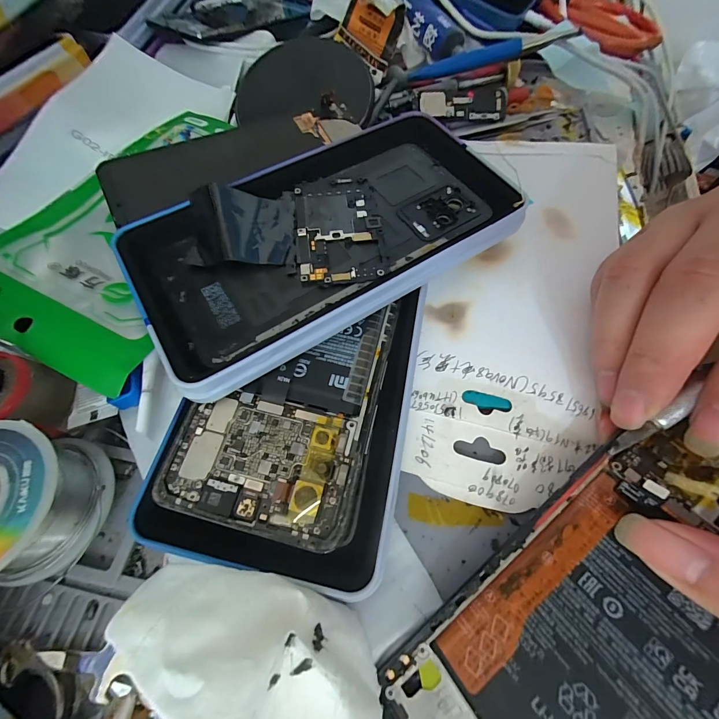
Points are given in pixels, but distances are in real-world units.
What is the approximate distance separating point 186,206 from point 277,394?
0.107 m

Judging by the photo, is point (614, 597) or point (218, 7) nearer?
point (614, 597)

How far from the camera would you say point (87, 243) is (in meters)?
0.168

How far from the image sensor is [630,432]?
12.5 centimetres

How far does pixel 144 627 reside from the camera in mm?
84

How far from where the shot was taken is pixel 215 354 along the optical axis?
0.134m

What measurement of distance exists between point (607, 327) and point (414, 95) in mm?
221

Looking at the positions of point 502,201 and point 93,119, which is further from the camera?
point 93,119

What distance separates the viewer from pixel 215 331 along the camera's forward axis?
0.457 ft

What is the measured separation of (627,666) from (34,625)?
207 mm

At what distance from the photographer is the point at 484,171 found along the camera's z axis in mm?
177

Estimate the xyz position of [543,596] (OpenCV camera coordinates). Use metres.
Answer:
(0.062, 0.080, 0.109)

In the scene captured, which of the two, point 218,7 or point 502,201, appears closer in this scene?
point 502,201

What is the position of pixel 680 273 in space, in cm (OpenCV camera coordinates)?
(10.9, -2.9, 11.0)

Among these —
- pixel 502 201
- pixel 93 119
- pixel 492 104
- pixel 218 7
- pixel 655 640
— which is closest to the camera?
pixel 655 640

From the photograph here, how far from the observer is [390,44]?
0.262 meters

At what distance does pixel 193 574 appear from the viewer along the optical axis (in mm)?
96

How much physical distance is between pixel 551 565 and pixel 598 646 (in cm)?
2.2

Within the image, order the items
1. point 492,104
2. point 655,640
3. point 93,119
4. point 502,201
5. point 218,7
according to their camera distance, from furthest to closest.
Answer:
1. point 218,7
2. point 492,104
3. point 93,119
4. point 502,201
5. point 655,640

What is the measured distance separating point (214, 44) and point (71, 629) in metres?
0.364

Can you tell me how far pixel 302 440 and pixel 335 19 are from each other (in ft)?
1.158

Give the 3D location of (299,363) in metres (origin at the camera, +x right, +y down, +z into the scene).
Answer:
(-0.027, 0.002, 0.144)

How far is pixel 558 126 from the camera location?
0.818 feet
